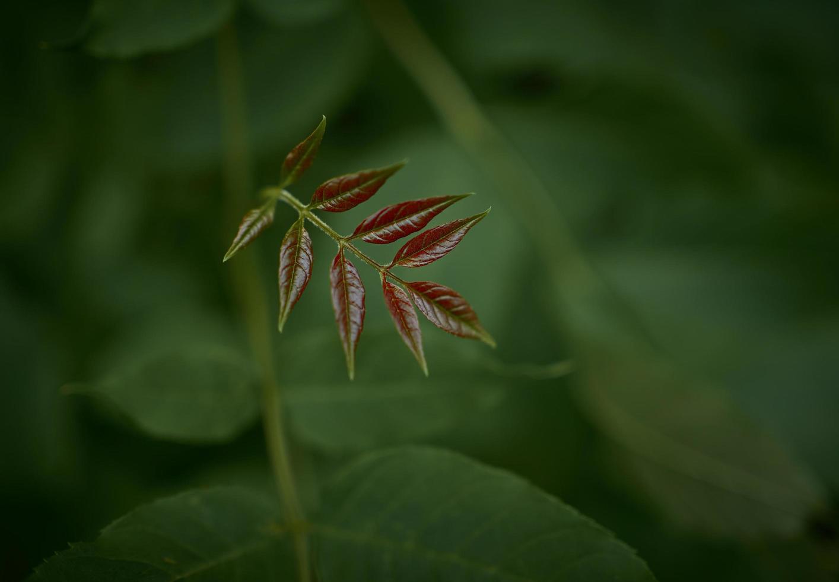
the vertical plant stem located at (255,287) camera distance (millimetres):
303
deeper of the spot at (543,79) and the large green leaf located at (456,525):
spot at (543,79)
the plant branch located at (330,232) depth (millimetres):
188
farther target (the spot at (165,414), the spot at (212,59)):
spot at (212,59)
